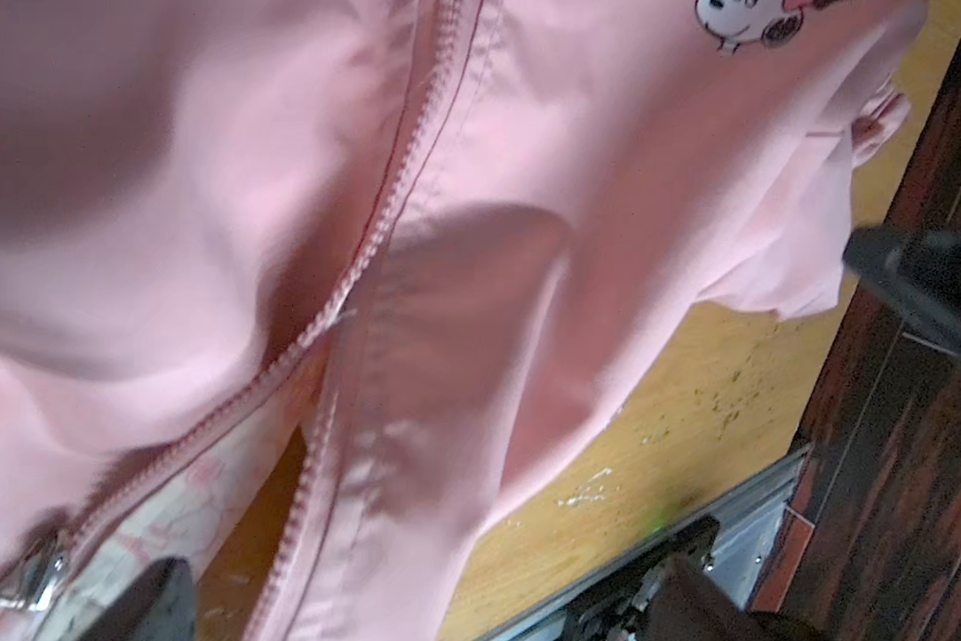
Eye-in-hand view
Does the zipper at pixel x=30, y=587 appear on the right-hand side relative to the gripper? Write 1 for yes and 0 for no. 0
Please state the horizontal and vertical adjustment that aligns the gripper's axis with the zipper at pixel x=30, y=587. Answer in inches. 4.3 in to the left; 2.7 in down
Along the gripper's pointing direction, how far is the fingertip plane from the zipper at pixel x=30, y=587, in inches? 2.1 in
